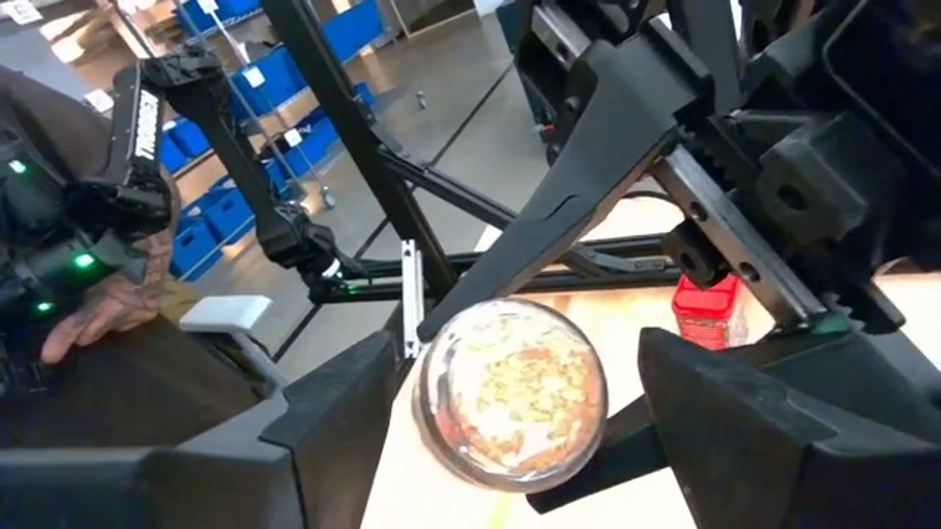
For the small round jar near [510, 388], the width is 32 millimetres.
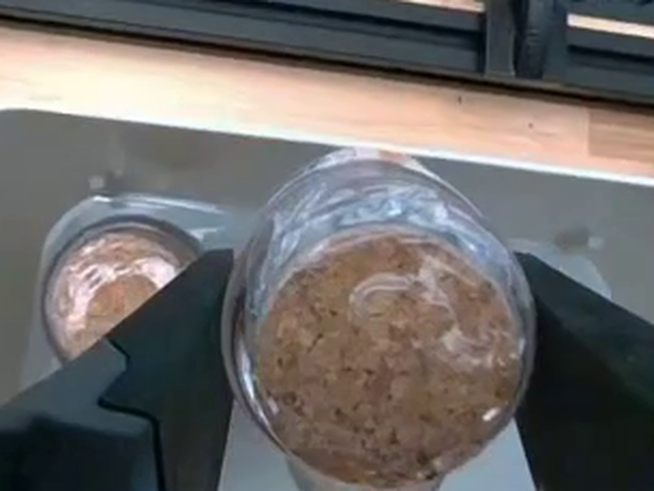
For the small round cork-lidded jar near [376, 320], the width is 37 millimetres.
